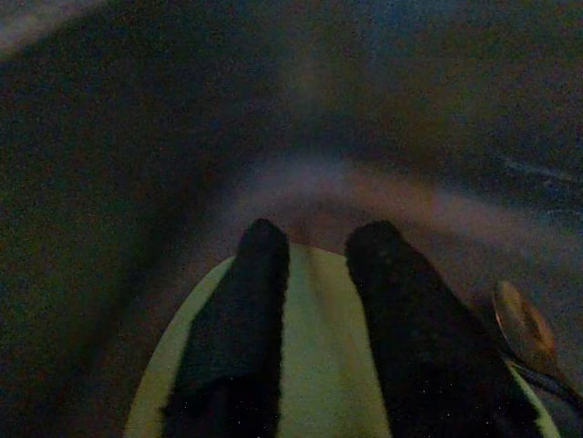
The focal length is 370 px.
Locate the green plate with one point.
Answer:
(320, 382)

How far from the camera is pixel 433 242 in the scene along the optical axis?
223 millimetres

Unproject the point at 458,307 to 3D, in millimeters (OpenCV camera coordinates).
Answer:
(29, 16, 64)

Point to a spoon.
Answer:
(519, 332)

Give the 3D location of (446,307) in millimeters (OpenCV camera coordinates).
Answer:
(27, 16, 64)

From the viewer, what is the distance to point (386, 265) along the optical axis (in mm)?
77

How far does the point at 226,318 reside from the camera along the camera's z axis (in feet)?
0.21

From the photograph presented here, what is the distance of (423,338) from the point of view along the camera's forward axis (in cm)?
6.0

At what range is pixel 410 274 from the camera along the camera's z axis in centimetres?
7.2

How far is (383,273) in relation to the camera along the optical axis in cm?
7.6

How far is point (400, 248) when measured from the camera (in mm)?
81

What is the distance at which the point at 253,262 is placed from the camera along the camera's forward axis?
78 mm
